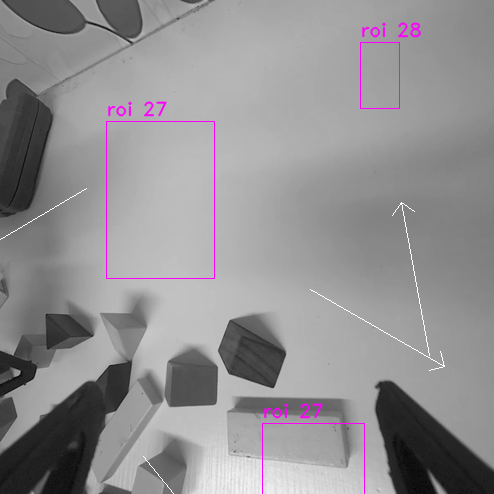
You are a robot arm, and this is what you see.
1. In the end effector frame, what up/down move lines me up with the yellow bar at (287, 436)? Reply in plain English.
Offset is 12.2 cm down.
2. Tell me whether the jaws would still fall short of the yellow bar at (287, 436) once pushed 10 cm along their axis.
no
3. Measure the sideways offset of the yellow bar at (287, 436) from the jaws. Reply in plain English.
About 3.8 cm to the right, I think.
